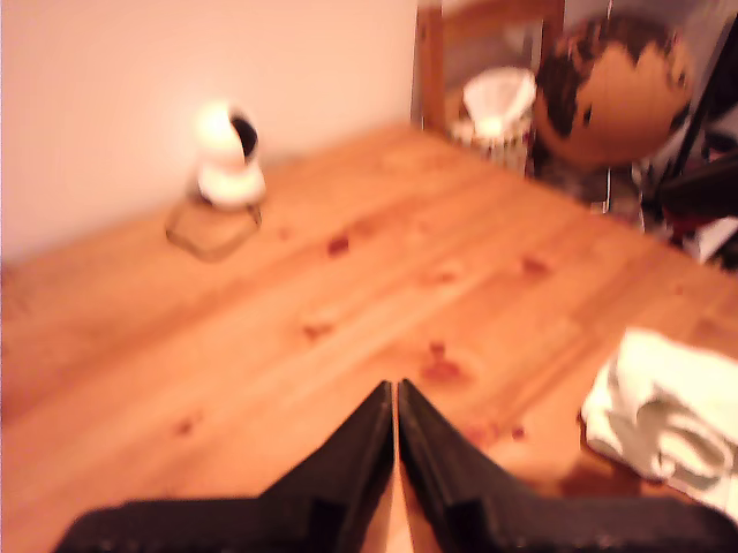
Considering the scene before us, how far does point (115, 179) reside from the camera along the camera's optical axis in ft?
2.13

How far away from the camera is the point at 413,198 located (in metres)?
0.73

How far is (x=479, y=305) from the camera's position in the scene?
1.836ft

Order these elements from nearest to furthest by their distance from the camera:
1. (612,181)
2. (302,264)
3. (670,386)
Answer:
(670,386) < (302,264) < (612,181)

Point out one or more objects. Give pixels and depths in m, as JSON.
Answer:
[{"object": "towel", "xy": [668, 415], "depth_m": 0.363}]

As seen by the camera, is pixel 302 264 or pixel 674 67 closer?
pixel 302 264

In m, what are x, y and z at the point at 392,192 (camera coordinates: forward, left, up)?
(0.739, -0.015, 0.134)

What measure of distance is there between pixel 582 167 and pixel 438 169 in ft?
1.14

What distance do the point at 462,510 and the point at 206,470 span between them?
15.45 inches

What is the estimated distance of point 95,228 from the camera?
0.66 meters

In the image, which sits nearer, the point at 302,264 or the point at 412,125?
the point at 302,264

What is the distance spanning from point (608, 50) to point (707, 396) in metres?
0.65

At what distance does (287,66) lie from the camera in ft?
2.42

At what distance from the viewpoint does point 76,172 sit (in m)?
0.61

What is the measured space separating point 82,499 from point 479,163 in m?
0.67

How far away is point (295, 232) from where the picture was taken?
0.66 meters

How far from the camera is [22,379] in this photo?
1.560 feet

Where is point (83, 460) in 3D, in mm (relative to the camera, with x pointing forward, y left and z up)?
(416, 237, -138)
